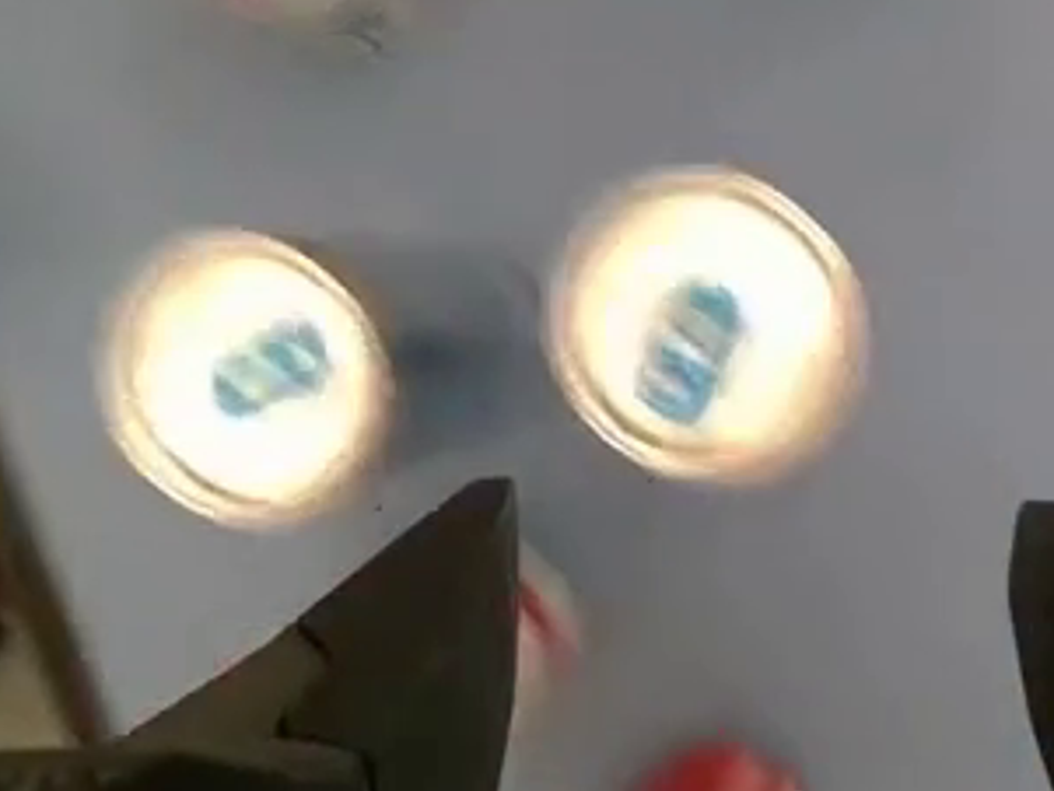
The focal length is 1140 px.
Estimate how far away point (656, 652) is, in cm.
33.7
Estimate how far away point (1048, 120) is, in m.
0.312
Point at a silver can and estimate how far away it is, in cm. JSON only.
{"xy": [306, 358], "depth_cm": 20.3}
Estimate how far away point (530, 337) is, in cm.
33.3
